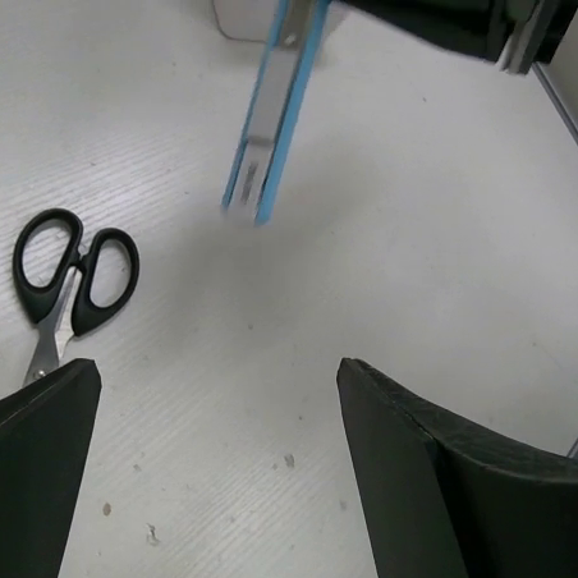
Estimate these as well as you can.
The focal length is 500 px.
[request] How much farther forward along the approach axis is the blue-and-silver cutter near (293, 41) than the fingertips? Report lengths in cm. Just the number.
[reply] 10
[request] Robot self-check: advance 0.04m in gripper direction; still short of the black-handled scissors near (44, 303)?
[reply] yes
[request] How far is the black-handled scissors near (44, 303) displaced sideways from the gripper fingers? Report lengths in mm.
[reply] 90 to the left
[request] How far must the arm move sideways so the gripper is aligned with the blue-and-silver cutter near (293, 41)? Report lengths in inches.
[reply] 1 to the right
